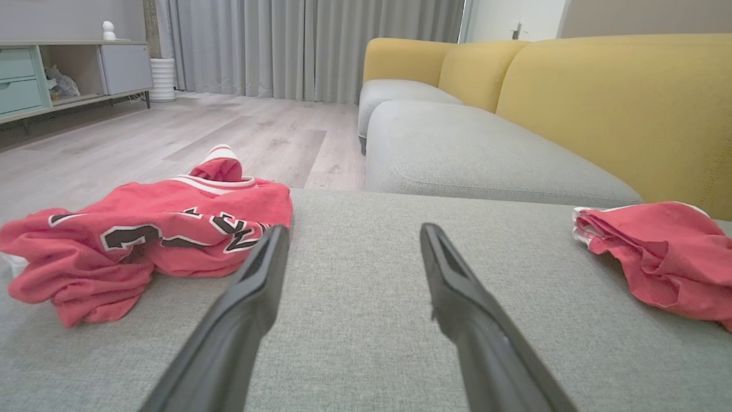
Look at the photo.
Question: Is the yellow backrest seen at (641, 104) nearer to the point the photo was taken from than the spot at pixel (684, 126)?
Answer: No

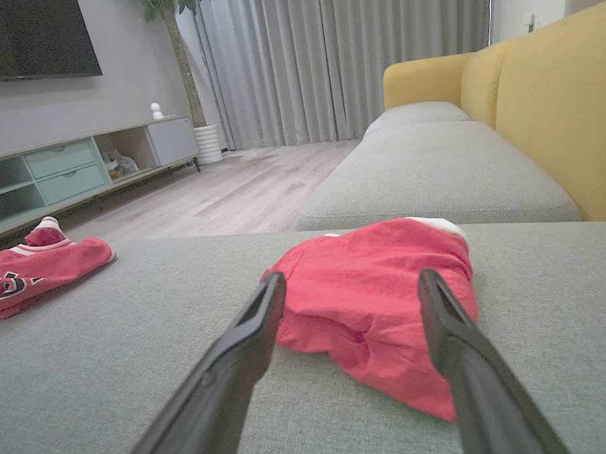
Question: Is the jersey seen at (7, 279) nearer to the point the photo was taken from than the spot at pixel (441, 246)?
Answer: No

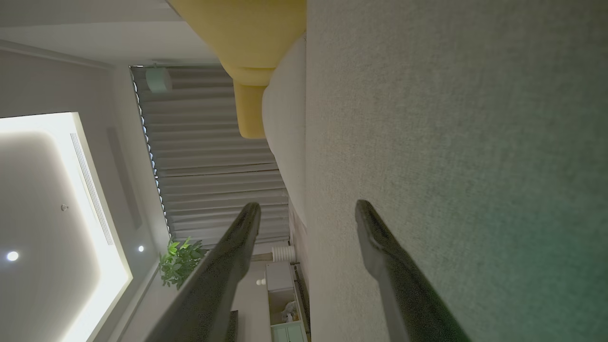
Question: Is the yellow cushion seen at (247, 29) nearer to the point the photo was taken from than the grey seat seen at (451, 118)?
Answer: No

